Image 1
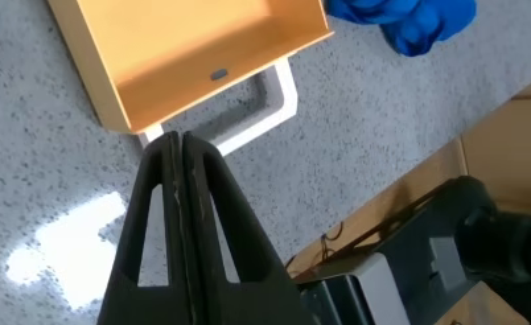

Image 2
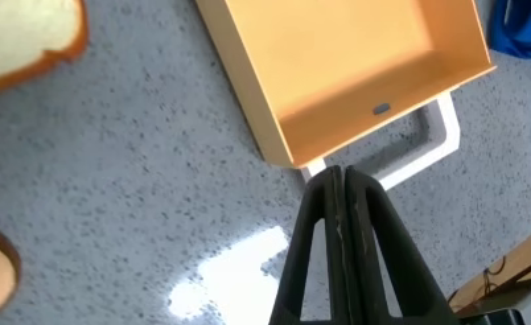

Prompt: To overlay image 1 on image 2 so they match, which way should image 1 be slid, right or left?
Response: right

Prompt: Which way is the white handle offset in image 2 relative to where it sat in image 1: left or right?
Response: right

